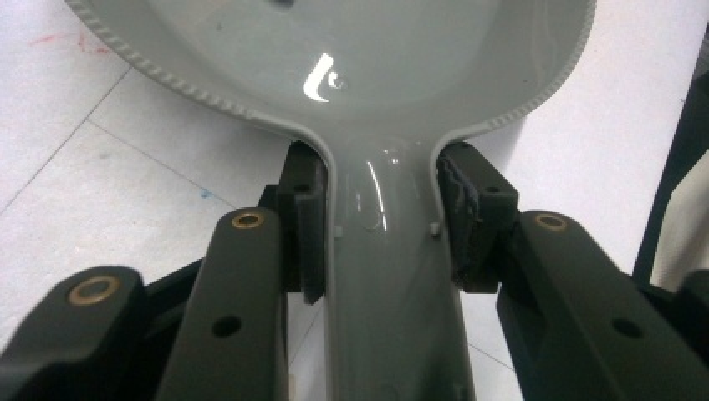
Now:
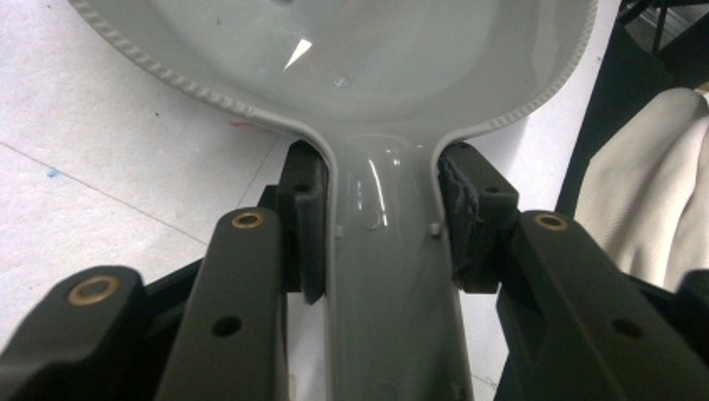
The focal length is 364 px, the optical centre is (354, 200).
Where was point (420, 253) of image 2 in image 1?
moved
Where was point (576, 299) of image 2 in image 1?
on the gripper
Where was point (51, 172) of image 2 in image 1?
[203, 193]
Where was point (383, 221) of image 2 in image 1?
moved
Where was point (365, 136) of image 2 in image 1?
moved
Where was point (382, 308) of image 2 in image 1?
moved
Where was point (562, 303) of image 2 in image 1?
on the gripper
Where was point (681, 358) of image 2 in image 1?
on the gripper
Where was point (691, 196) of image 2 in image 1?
out of view
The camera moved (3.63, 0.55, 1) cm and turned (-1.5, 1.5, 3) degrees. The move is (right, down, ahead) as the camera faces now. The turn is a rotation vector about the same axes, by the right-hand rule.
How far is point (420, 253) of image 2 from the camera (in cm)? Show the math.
Same point in image 1: it moved, so can't triangulate
Estimated depth ≈ 8.6 cm
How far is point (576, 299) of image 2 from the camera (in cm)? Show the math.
Same point in image 1: it moves with the camera, so can't triangulate
Estimated depth ≈ 5.7 cm
